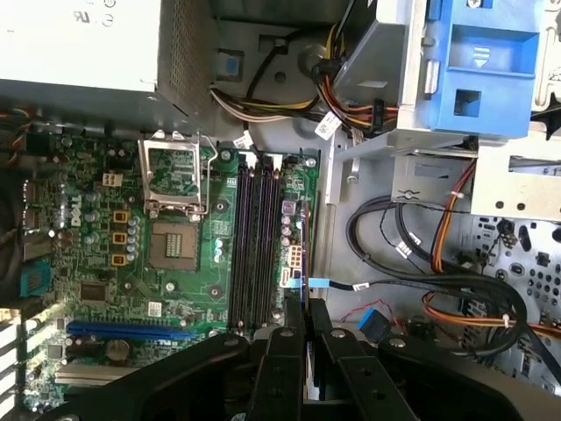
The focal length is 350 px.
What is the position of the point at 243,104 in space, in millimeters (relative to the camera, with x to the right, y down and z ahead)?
(-31, -89, 282)

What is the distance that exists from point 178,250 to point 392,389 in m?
0.24

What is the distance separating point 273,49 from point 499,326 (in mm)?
279

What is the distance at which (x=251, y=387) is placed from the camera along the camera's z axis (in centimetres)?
10.8

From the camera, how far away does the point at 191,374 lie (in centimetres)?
9.3

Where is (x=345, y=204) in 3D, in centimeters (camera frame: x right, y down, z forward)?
(5.8, -0.9, 31.3)

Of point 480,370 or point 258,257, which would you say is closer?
point 480,370

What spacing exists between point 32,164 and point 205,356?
269 millimetres

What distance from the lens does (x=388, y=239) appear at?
1.036ft

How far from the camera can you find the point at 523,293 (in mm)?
250

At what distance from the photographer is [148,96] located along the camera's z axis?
6.24 inches

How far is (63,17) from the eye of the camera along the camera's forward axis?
143 mm

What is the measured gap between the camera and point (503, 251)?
0.28 metres

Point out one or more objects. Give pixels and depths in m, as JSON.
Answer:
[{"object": "CPU socket", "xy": [173, 241], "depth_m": 0.295}]

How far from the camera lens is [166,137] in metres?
0.26

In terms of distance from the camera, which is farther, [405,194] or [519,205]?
[405,194]

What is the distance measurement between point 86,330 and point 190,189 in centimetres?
15.3

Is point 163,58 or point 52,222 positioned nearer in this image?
point 163,58
